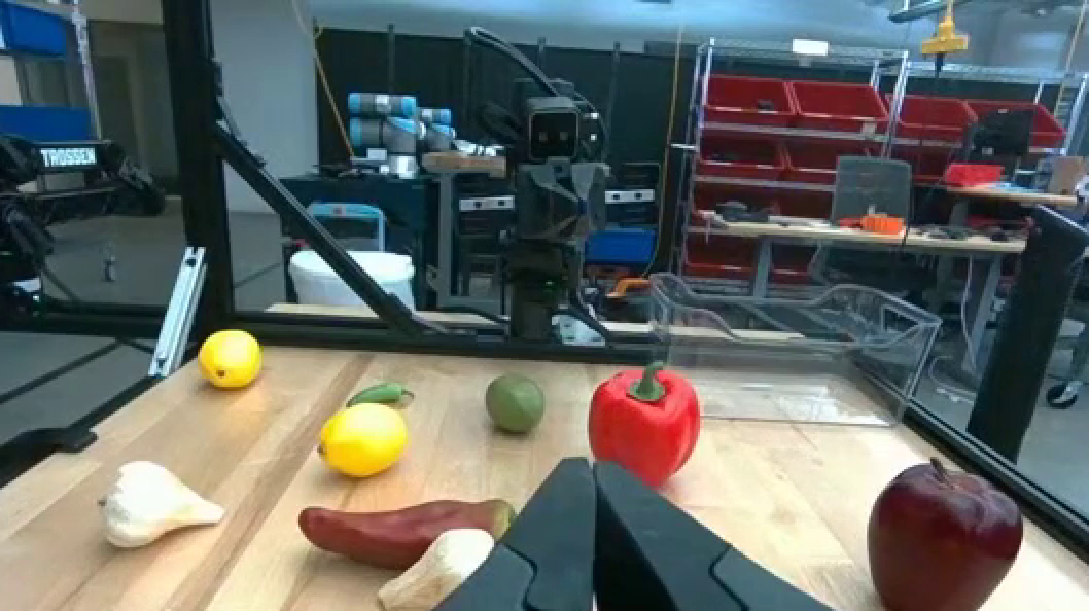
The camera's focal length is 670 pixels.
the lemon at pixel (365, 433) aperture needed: 0.059m
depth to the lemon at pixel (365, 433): 0.468m
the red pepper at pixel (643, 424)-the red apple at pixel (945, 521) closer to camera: The red apple
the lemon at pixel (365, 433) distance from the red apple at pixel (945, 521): 0.355m
